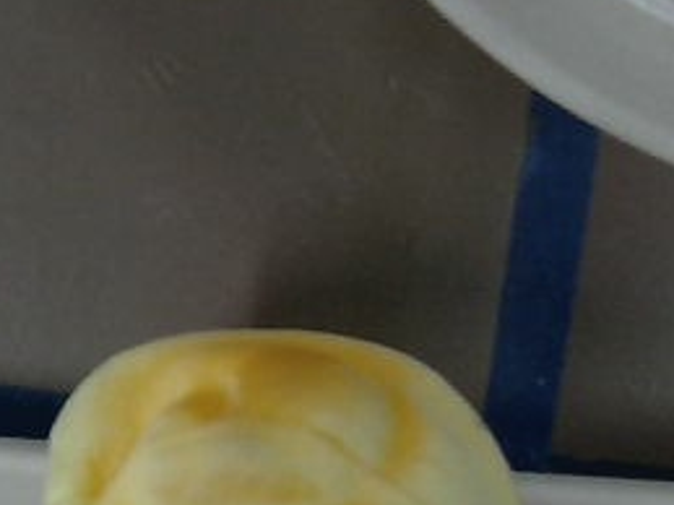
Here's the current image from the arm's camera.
What's the range from the camera to the spot at (625,446) (cm)?
approx. 17 cm
Check: the spot at (368,321) nearer than 12 cm to camera? Yes or no?
no
dist the spot at (368,321) to the spot at (381,24) (cm)?
approx. 4 cm
